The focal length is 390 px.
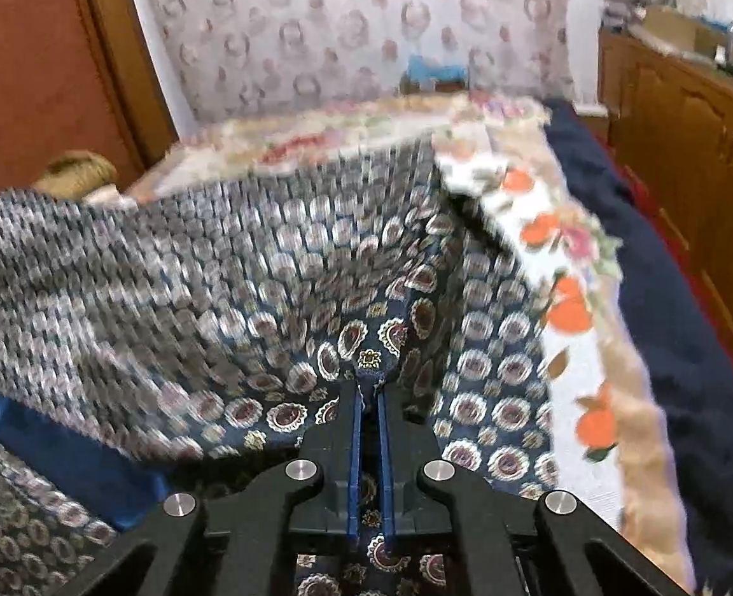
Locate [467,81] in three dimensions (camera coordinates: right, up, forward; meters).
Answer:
(0.450, 0.963, 1.546)

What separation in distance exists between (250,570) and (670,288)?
2.292ft

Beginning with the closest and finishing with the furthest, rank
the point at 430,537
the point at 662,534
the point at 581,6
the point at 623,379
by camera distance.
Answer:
the point at 430,537 → the point at 662,534 → the point at 623,379 → the point at 581,6

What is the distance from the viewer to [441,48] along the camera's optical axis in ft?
5.195

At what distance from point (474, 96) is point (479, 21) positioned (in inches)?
25.70

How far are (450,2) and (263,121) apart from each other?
1.038m

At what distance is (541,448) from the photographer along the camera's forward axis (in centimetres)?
11.2

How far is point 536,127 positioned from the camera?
3.292ft

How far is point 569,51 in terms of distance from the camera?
4.712 feet

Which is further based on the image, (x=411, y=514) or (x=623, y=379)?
(x=623, y=379)

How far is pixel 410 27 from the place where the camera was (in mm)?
1543

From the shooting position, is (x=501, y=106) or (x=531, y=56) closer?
(x=501, y=106)

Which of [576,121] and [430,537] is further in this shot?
[576,121]

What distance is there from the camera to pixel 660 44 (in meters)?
0.917

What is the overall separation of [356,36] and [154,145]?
1061mm

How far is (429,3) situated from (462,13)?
158 mm

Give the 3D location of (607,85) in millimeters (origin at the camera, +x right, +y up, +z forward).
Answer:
(1130, 995, 1409)

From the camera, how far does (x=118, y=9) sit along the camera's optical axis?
3.951 ft

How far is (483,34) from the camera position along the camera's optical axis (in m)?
1.488

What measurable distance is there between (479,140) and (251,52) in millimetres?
1422

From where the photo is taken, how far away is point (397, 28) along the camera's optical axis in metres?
1.553

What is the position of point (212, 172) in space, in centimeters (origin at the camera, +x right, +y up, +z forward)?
(-46.5, 37.6, 109.3)

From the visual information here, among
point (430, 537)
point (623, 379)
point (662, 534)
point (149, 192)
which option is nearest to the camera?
point (430, 537)
